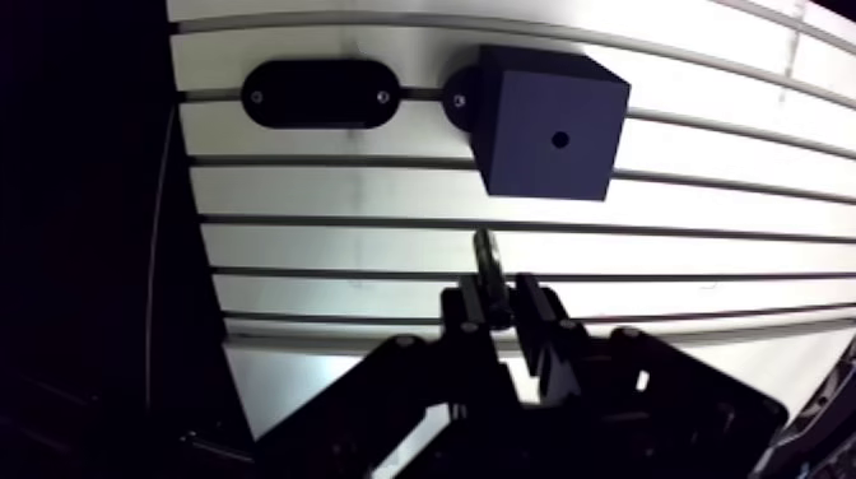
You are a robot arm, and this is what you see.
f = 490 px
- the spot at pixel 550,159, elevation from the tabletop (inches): 3
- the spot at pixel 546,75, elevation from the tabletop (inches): 3
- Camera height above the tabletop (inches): 12
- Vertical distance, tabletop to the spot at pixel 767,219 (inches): 0
